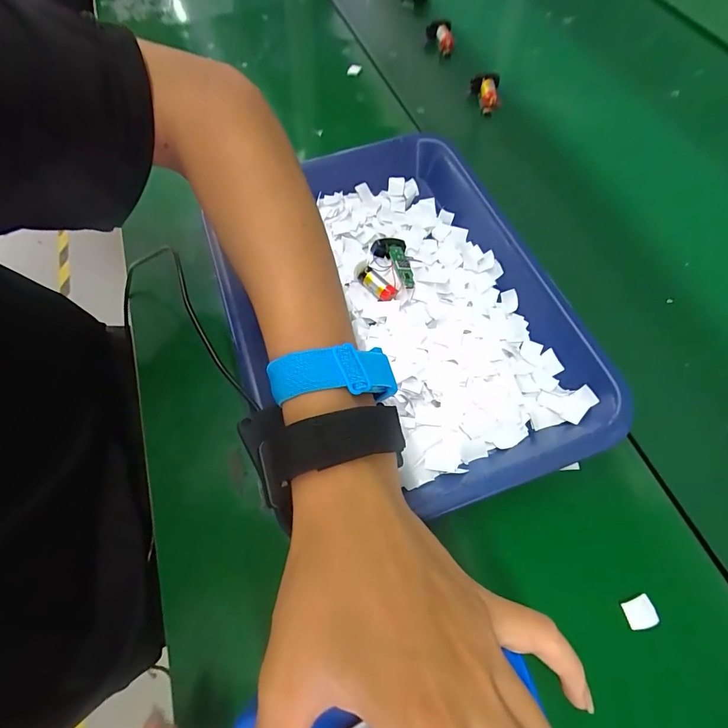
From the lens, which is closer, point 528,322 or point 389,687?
point 389,687

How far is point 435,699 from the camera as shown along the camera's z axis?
0.411ft

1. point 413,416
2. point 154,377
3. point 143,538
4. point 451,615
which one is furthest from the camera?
point 154,377

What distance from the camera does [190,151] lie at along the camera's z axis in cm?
20.6

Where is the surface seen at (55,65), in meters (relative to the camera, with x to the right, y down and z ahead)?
(-0.144, -0.139, 0.180)

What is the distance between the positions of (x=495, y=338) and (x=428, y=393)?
75 millimetres

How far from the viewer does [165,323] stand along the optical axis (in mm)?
355

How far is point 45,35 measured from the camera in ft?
0.576

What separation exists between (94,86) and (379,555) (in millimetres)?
254

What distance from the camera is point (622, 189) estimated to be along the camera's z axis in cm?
70.9

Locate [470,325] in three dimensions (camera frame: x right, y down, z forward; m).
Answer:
(0.087, -0.032, 0.316)

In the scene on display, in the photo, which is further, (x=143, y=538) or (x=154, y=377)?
(x=154, y=377)

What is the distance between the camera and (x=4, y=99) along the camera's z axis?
0.181 meters

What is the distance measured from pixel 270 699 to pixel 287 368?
0.126 m

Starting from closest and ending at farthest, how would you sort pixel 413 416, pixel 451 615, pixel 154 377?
pixel 451 615, pixel 413 416, pixel 154 377

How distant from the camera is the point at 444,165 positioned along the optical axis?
0.389 metres

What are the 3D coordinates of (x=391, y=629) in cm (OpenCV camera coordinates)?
(1.0, 9.4, 13.7)

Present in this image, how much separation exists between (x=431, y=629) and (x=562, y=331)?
238 mm

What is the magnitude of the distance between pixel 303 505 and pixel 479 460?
0.495 ft

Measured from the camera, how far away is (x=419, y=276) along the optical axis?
0.334 metres

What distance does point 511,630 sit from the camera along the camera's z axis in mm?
166

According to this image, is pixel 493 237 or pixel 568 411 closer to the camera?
pixel 568 411

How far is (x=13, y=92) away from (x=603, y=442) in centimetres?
37.4
